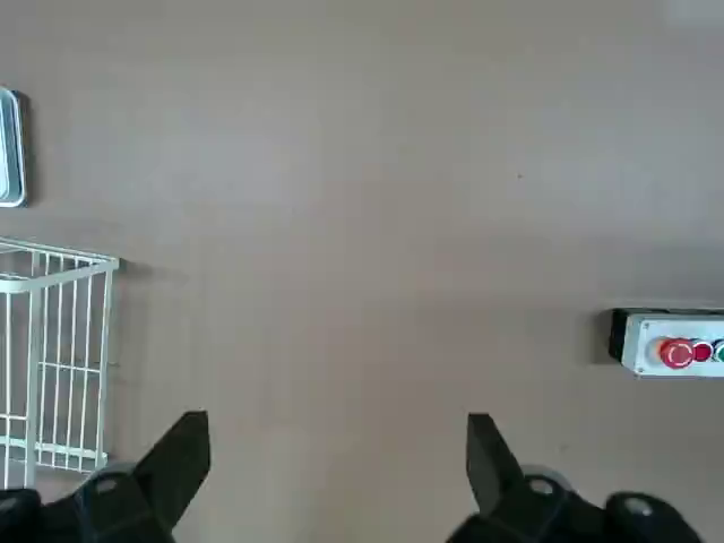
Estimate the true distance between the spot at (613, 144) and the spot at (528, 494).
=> 595 millimeters
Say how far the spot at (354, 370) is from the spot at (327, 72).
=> 399 millimeters
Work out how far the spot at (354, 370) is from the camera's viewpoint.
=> 623 millimeters
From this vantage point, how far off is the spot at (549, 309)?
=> 603 millimeters
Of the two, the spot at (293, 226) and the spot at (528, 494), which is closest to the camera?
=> The spot at (528, 494)
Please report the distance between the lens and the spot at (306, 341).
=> 617 millimeters
